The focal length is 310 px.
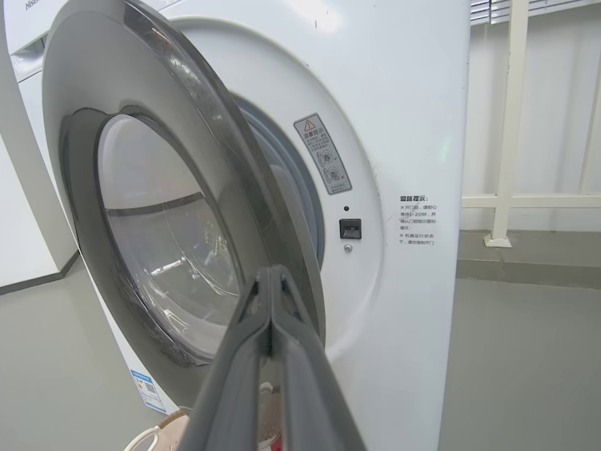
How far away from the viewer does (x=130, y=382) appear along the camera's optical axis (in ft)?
2.55

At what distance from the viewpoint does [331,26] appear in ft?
0.90

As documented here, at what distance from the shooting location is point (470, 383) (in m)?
0.71

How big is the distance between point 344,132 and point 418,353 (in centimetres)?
25.0

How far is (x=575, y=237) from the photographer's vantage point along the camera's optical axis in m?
1.19

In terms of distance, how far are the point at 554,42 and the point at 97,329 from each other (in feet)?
5.91

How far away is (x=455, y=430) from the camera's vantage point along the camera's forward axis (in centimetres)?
60.0

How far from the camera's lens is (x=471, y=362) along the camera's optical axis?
0.76 meters

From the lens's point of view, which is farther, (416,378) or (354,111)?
(416,378)

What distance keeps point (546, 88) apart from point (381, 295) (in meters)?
1.13

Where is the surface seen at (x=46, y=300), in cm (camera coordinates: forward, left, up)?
(134.1, 125.0, -36.4)

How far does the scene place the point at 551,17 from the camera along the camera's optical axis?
1.02 m

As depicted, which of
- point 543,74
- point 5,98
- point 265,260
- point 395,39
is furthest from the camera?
point 5,98

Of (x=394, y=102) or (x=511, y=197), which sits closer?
(x=394, y=102)

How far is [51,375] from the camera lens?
2.718 feet

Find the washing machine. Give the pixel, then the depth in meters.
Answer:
(412, 124), 0.277 meters

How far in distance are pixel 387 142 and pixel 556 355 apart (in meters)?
0.81

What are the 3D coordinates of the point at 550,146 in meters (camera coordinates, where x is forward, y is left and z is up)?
(1.132, -0.829, 0.259)
